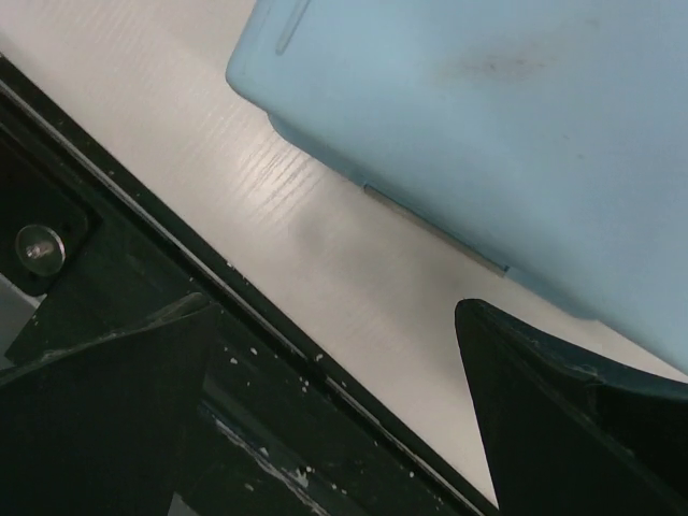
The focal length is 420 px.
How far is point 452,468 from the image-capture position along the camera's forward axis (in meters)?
0.253

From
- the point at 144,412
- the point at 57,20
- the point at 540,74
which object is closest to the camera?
the point at 144,412

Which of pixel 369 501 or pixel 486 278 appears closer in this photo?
pixel 486 278

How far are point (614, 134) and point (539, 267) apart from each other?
4.3 cm

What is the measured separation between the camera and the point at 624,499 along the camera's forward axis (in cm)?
7.0

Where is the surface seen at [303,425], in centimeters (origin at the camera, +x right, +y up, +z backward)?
(-2.3, -10.4, -25.7)

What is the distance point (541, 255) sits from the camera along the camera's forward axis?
130 mm

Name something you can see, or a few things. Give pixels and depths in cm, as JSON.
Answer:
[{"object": "basket", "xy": [484, 129], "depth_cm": 12.0}]

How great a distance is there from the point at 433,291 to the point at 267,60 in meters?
0.144

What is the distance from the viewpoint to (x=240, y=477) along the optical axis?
0.894ft

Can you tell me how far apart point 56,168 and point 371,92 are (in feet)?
0.656

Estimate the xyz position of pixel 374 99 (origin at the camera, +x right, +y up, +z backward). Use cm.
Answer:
(1.0, 4.5, -12.2)

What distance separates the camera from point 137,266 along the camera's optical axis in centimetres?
24.1

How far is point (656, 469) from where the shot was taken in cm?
6.2

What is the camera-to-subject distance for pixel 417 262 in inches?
8.66

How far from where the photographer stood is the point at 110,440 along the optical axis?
0.081 metres

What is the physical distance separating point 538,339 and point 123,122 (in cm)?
22.0

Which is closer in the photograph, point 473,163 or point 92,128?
point 473,163
